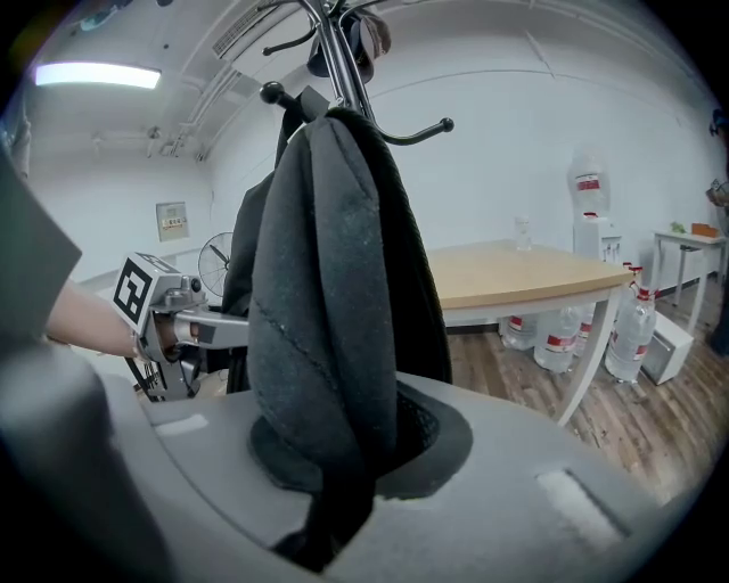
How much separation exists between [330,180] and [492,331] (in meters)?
1.66

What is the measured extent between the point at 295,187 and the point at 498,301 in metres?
0.43

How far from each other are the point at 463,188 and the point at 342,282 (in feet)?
4.47

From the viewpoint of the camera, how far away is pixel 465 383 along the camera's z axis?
0.89 m

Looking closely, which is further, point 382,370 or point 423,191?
point 423,191

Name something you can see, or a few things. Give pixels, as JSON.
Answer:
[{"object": "bag", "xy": [325, 286]}]

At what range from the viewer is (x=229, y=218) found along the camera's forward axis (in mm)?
1863

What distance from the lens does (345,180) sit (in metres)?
0.06

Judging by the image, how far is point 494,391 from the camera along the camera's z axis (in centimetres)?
75.5

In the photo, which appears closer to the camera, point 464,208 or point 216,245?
point 464,208

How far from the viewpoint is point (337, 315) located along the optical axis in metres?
0.06

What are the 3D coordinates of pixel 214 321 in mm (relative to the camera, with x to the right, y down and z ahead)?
(-129, 31, 117)

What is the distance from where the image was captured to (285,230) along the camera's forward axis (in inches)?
2.56

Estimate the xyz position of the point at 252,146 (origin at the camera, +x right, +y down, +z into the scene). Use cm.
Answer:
(-131.7, -161.8, 144.4)

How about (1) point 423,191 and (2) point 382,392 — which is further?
(1) point 423,191

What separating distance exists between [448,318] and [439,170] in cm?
115.3

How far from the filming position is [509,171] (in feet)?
2.78

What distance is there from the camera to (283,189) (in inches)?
2.60
